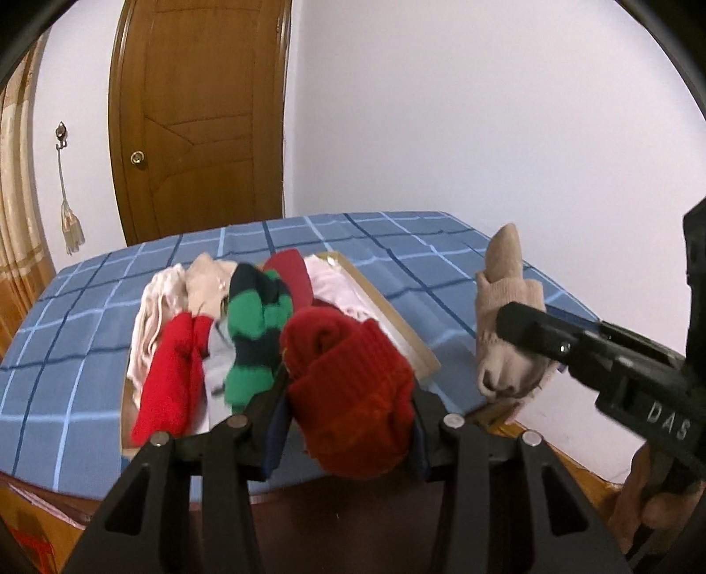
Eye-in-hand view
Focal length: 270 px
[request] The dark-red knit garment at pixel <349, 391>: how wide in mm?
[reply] 48
